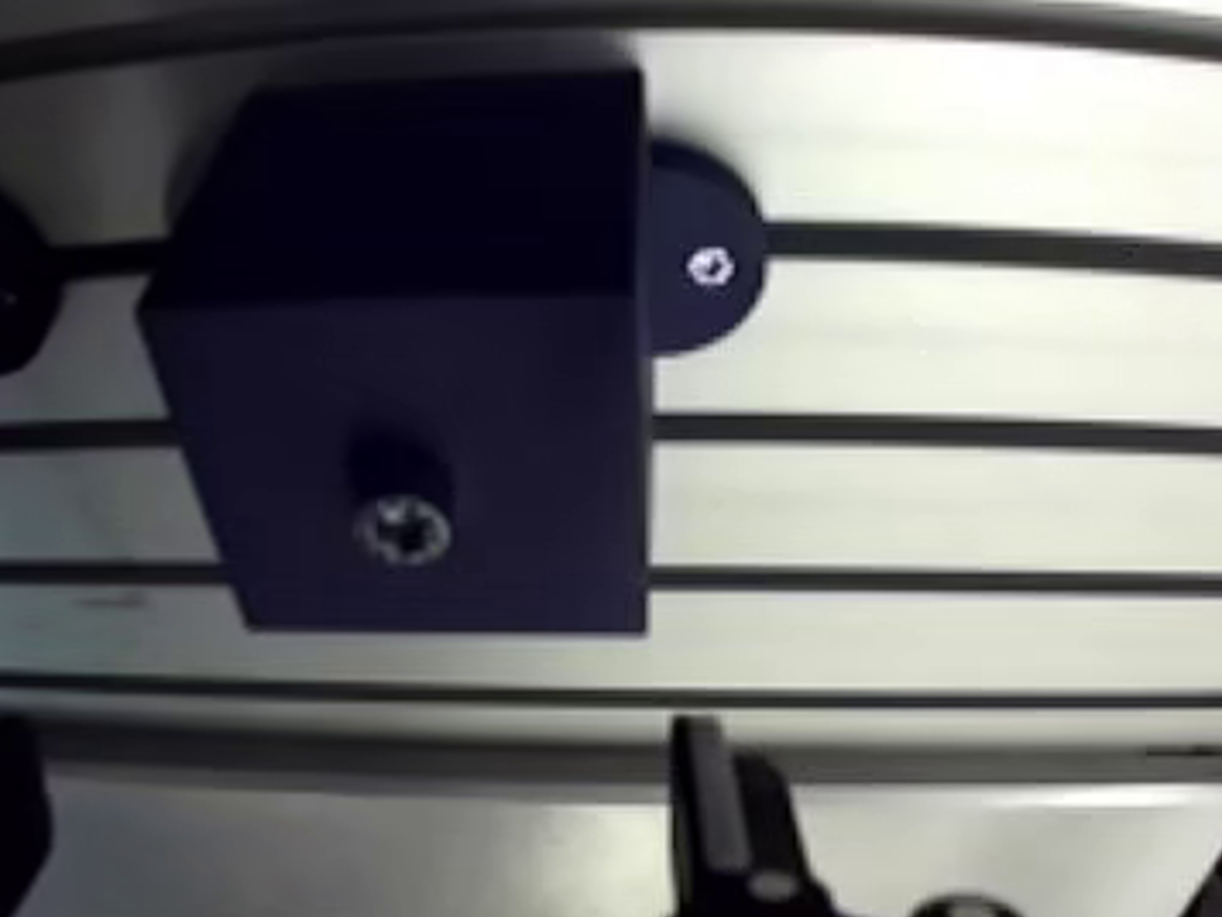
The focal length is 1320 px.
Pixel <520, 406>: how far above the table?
70 mm
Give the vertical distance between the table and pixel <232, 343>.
70 mm
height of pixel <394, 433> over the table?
70 mm
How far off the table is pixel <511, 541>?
70 mm
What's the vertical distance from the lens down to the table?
218 mm
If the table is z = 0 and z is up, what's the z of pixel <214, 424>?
70 mm
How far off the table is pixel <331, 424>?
70 mm
